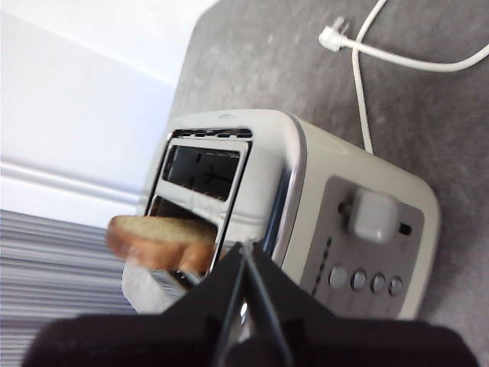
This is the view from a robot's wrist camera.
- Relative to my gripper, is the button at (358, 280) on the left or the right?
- Right
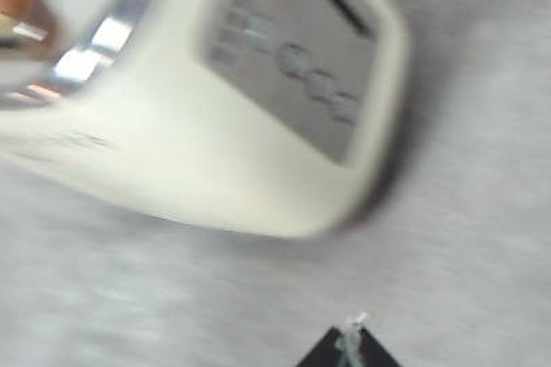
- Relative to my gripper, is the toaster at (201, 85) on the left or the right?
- Left
